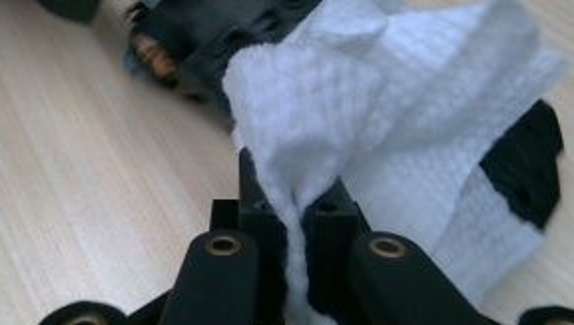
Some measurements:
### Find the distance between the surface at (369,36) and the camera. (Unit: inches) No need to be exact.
4

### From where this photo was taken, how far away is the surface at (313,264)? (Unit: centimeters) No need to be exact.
8

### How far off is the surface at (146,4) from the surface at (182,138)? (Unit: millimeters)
51

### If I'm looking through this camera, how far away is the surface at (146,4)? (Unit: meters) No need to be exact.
0.15

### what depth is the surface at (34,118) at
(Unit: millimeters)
170

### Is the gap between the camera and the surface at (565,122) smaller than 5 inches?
no

